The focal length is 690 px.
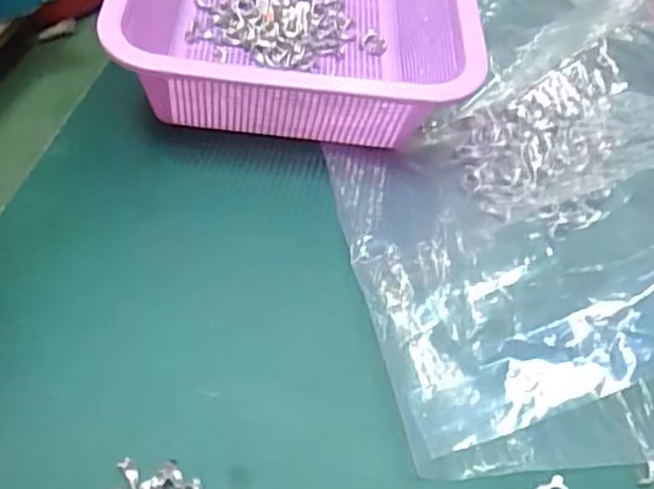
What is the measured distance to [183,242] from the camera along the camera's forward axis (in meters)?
0.40

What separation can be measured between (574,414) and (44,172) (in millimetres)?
318

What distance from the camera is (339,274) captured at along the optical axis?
15.65 inches

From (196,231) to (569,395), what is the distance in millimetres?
213

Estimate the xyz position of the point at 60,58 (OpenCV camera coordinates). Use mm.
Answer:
(-571, -398, 1401)

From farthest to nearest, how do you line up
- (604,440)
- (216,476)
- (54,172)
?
(54,172)
(604,440)
(216,476)

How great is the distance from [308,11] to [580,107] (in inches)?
7.98

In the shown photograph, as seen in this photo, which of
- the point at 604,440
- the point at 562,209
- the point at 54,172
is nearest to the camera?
the point at 604,440

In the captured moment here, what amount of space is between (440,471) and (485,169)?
0.19m

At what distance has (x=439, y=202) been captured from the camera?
1.368 feet

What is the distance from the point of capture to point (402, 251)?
397 mm

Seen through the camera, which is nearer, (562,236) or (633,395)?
(633,395)

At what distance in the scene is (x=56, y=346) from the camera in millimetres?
348

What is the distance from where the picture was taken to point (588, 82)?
46.3cm

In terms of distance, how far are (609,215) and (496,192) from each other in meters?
0.07

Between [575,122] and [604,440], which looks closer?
[604,440]

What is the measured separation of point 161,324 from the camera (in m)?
0.37

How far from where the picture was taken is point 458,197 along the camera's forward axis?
1.402 ft

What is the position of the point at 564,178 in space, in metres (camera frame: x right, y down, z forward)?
(0.146, -0.042, 0.445)

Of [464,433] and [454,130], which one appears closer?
[464,433]

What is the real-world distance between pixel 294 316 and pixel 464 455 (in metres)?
0.11

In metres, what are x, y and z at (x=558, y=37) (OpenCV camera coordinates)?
(0.171, -0.155, 0.526)

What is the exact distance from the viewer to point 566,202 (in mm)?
442
